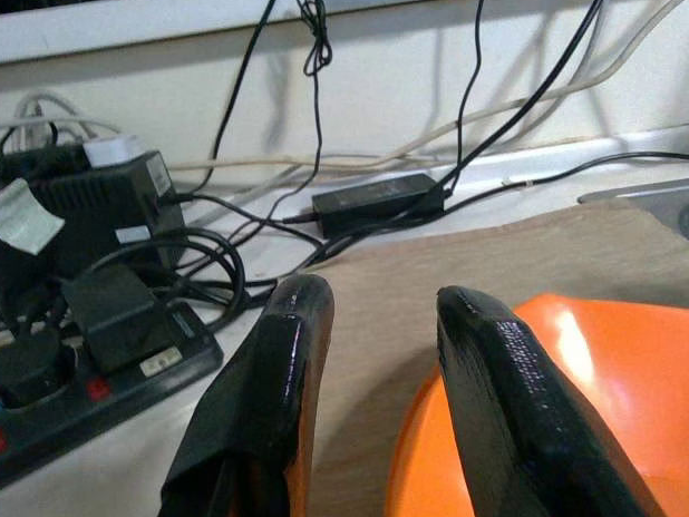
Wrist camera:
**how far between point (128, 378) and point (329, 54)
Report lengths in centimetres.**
It comes to 29.2 cm.

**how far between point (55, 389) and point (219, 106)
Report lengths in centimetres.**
It comes to 30.9 cm.

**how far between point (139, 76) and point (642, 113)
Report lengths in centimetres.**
It comes to 55.2 cm.

